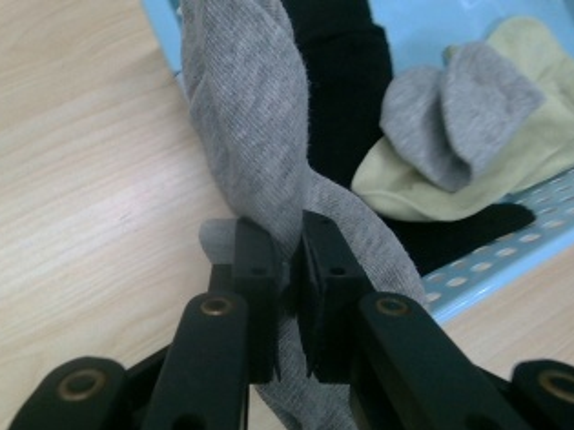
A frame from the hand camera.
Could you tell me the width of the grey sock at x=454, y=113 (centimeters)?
6.9
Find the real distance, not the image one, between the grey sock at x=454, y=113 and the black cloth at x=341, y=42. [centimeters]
7.7
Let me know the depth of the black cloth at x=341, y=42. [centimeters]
23.3
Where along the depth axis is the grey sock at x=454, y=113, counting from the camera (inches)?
8.7
